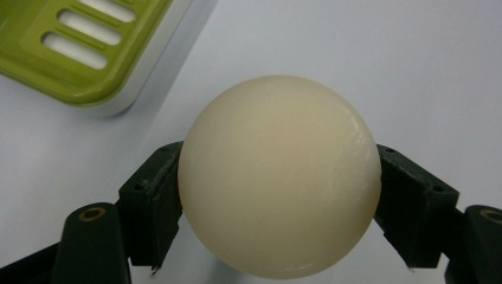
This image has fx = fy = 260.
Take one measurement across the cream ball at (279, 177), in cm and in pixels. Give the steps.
Actual size ≈ 6.2 cm
Endpoints: (179, 177), (379, 177)
Size in pixels = 379 - 179 = 200 px
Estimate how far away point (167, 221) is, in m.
0.075
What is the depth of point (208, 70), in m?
0.168
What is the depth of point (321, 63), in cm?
17.6
